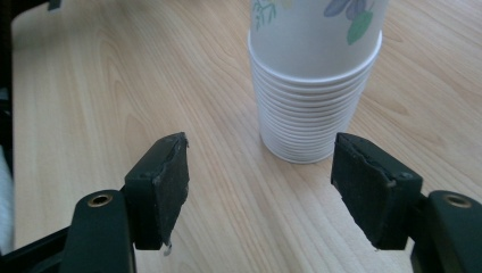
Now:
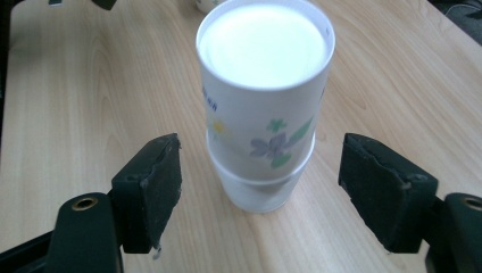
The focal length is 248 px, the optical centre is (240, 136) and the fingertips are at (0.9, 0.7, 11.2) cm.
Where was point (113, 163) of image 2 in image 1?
[135, 141]
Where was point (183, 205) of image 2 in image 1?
[221, 169]
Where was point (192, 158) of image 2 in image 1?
[222, 122]
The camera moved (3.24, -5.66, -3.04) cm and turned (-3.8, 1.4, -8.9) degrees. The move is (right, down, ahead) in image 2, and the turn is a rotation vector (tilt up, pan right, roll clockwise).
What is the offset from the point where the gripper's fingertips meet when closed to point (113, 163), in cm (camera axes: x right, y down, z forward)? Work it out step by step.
Match in image 1: (135, 141)
Lens distortion: small
Corrected for the turn = (135, 141) rotated by (3.8, -1.4, 8.9) degrees = (129, 108)
Parallax in y = 108 − 163 = -55 px
Pixels from centre = 108 − 136 = -28 px
Depth = (focal length × move down − pixels from centre × move ahead) ÷ parallax = (248 × (-5.66) − (-28) × (-3.04)) ÷ (-55) = (-1403.68 − 85.12) ÷ (-55) = -1488.8 ÷ (-55) = 27.1 cm
Right of the camera = (x − centre x) × depth ÷ focal length = (113 − 240) × 27.1 ÷ 248 = -13.9 cm
Down from the camera = (y − centre y) × depth ÷ focal length = (163 − 136) × 27.1 ÷ 248 = 3.0 cm
Offset = (right, down, depth) − fingertips = (-13.9, 3.0, 27.1) − (0.9, 0.7, 11.2) = (-14.8, 2.3, 15.9) cm
If I closed now, would that point be between the fingertips? no
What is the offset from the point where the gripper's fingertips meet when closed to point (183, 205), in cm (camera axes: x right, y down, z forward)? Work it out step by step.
Match in image 1: (221, 169)
Lens distortion: small
Corrected for the turn = (221, 169) rotated by (3.8, -1.4, 8.9) degrees = (211, 149)
Parallax in y = 149 − 205 = -56 px
Pixels from centre = 149 − 136 = 13 px
Depth = (focal length × move down − pixels from centre × move ahead) ÷ parallax = (248 × (-5.66) − 13 × (-3.04)) ÷ (-56) = (-1403.68 − (-39.52)) ÷ (-56) = -1364.16 ÷ (-56) = 24.4 cm
Right of the camera = (x − centre x) × depth ÷ focal length = (183 − 240) × 24.4 ÷ 248 = -5.6 cm
Down from the camera = (y − centre y) × depth ÷ focal length = (205 − 136) × 24.4 ÷ 248 = 6.8 cm
Offset = (right, down, depth) − fingertips = (-5.6, 6.8, 24.4) − (0.9, 0.7, 11.2) = (-6.5, 6.1, 13.2) cm
If I closed now, would that point be between the fingertips? no
